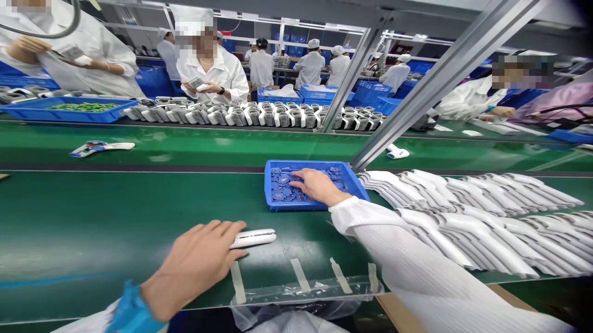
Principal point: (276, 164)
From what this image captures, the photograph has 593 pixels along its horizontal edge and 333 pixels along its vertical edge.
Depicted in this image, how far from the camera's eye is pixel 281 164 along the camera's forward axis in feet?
1.457

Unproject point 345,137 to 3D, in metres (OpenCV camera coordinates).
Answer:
(0.410, -0.212, 0.858)

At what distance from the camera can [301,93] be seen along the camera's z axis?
1.832m

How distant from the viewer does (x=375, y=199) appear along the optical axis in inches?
17.83

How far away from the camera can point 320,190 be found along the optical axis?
11.69 inches

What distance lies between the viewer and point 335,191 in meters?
0.290

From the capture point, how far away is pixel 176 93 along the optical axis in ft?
9.868

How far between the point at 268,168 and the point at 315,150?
57.1 cm

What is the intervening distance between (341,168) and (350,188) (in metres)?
0.083

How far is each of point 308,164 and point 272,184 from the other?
147 mm

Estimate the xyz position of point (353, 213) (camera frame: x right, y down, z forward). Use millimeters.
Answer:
(122, 103, 230)

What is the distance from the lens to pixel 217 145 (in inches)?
54.66

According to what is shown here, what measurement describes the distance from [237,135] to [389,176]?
700 millimetres

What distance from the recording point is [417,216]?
33.0 cm

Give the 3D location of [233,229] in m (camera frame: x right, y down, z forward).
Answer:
(-0.072, 0.143, 0.237)

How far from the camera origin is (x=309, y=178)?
0.325 metres
